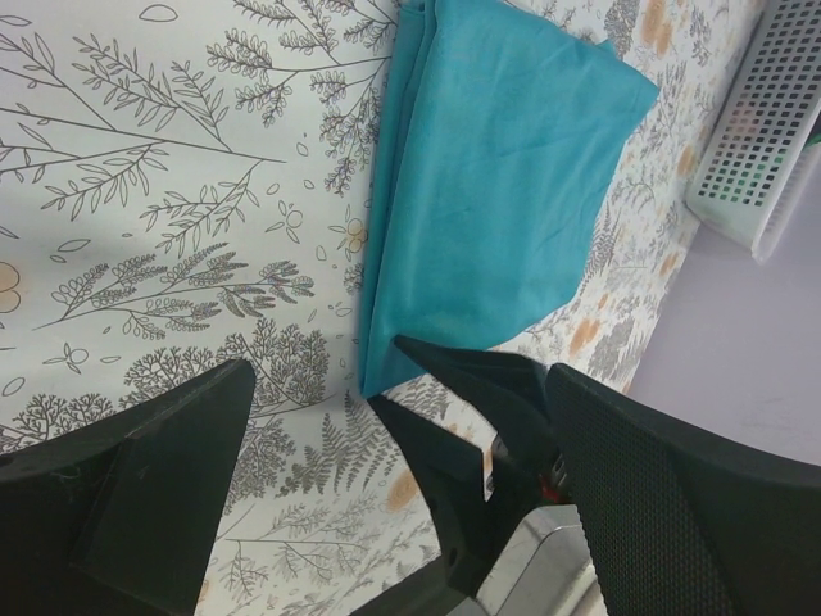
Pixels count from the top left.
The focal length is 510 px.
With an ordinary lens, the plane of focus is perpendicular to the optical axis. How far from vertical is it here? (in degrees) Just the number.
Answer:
35
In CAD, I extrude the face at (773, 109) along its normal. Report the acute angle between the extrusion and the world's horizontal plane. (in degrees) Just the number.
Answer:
21
